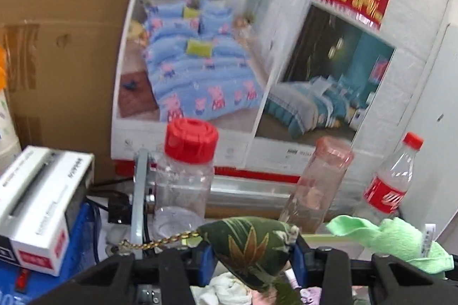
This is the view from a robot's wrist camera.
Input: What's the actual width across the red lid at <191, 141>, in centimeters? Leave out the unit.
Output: 5.2
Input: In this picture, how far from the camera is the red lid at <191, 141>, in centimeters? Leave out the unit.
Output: 23.8
